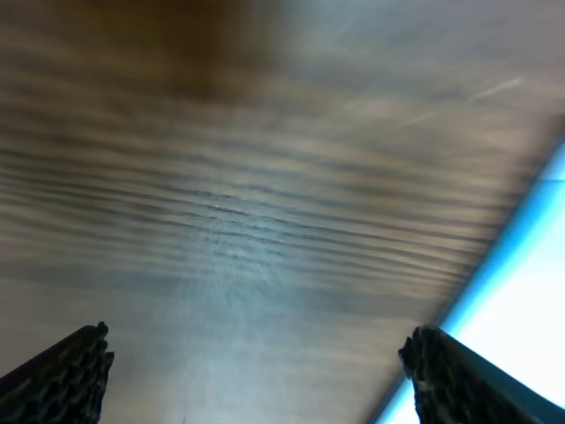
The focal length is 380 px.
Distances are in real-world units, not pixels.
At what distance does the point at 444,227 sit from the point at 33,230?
0.384 ft

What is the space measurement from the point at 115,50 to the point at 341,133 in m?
0.056

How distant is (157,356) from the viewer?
0.132 metres

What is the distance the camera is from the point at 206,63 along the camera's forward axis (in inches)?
3.32

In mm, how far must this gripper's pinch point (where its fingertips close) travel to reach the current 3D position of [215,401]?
68

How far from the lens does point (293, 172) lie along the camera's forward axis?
0.330 feet

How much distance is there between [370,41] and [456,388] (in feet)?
0.242

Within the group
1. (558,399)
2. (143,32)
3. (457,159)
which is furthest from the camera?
(558,399)

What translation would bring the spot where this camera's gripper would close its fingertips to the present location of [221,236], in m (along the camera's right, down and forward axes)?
(-0.007, -0.027, 0.014)

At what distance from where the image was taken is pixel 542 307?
129 mm

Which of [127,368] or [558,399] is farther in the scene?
[558,399]

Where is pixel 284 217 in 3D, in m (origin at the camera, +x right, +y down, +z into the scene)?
(0.000, 0.001, 0.107)

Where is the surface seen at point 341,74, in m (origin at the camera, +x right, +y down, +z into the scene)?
(0.013, -0.031, 0.089)

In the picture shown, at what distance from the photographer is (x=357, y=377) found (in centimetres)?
14.7

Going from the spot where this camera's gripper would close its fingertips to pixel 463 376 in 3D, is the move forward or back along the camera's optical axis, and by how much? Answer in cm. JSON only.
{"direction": "back", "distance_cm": 1.9}

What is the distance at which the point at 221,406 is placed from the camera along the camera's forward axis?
0.150 metres

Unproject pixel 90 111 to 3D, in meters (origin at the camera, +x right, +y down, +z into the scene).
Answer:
(-0.046, -0.024, 0.086)

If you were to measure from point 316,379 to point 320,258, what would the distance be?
0.058 m

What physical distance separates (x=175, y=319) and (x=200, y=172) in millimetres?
54

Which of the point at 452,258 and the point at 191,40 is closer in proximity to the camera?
the point at 191,40

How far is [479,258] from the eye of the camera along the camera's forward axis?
0.399 feet

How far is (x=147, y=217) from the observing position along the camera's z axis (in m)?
0.103

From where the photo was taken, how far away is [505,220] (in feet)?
0.378

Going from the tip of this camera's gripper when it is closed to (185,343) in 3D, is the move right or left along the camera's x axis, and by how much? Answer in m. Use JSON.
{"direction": "left", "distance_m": 0.024}

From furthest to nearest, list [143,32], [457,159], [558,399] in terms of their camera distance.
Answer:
[558,399] → [457,159] → [143,32]

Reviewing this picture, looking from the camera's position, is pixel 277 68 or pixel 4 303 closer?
pixel 277 68

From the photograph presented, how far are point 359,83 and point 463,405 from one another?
0.230ft
